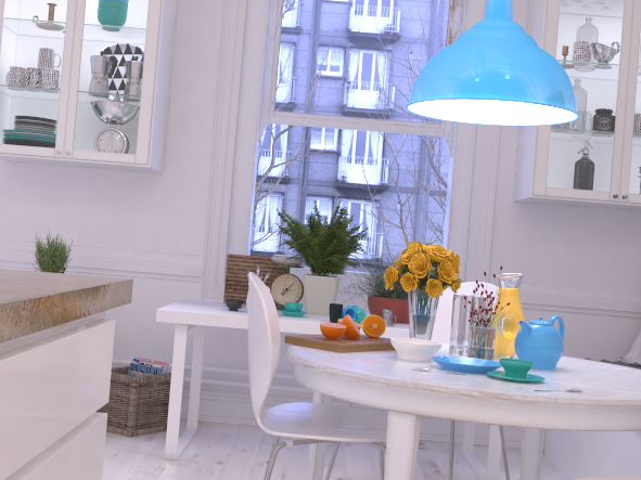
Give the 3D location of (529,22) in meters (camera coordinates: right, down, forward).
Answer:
(1.06, -1.10, 4.85)

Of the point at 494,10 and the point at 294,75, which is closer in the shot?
the point at 494,10

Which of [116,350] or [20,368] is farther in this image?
[116,350]

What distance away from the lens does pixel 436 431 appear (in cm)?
488

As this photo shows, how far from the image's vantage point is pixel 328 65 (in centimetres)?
507

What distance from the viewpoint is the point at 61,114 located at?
4526 mm

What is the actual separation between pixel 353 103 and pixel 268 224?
10.8ft

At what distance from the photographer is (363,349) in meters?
2.85

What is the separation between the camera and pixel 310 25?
5069 mm

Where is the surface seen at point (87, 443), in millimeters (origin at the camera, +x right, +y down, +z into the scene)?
(-375, 327, 1544)

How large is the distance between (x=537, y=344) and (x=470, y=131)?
2.36m

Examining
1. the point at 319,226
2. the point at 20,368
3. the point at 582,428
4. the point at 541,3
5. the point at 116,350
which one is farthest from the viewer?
the point at 116,350

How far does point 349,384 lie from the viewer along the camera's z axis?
2413 millimetres

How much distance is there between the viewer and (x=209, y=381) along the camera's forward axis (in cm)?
485

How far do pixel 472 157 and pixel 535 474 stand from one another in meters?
2.11

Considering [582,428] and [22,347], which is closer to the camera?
[22,347]

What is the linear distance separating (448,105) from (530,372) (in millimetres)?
1118

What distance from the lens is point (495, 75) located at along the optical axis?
2915 millimetres

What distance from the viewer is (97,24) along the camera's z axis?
4524 millimetres

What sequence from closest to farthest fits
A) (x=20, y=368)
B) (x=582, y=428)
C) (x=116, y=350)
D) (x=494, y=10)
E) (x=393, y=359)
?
(x=20, y=368), (x=582, y=428), (x=393, y=359), (x=494, y=10), (x=116, y=350)

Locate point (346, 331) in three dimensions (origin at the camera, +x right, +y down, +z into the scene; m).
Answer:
(0.08, 0.28, 2.94)

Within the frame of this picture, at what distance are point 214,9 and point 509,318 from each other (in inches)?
105

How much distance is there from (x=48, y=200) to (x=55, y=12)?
97 cm
